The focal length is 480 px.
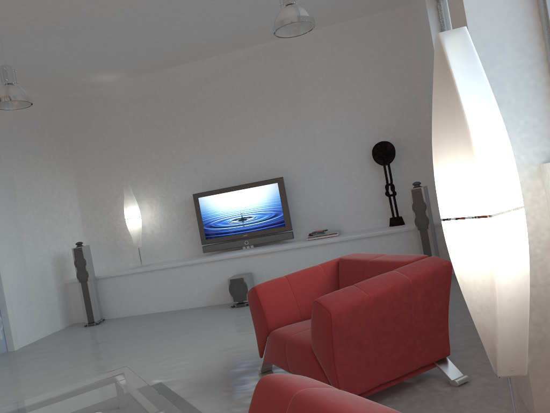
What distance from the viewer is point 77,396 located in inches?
114

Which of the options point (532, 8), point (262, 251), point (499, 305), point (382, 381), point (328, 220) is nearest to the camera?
point (499, 305)

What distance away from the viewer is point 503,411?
2.40 metres

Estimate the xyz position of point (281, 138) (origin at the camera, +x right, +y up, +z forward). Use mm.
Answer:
(96, 972, 6817)

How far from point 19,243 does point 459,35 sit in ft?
20.3

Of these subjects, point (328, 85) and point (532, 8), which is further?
point (328, 85)

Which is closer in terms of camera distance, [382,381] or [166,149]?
[382,381]

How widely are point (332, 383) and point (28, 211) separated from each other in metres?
5.53

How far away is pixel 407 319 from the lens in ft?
9.04

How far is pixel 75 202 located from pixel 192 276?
2481 mm

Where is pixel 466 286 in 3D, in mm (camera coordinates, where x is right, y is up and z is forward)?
(770, -323, 1916)

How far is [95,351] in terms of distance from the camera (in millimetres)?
5135

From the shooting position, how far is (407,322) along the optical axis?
2.76 metres

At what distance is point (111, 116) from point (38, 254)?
7.66ft

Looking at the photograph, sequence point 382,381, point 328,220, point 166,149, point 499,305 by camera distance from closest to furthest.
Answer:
point 499,305 < point 382,381 < point 328,220 < point 166,149

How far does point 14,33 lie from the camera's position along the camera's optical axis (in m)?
5.07

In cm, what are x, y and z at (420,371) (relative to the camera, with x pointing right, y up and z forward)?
(86, -97, 281)

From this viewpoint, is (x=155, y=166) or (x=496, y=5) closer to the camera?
(x=496, y=5)

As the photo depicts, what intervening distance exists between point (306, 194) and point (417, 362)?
164 inches

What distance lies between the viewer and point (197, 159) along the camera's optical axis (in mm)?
7131

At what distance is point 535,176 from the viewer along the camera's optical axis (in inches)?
85.6

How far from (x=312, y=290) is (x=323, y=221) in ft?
10.8

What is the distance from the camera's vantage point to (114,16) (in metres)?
5.11
